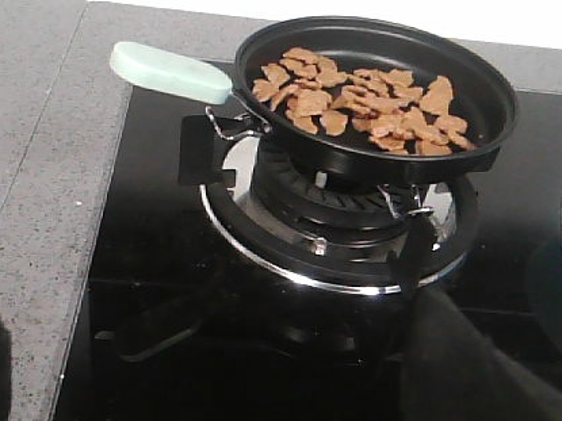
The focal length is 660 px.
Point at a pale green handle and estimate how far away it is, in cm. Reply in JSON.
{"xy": [157, 69], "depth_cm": 31.2}
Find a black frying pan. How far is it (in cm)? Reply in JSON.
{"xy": [358, 42], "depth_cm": 45.3}
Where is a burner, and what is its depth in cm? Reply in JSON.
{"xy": [320, 230], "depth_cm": 38.4}
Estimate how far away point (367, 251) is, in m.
0.38
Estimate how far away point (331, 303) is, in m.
0.36
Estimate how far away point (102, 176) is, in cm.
43.8
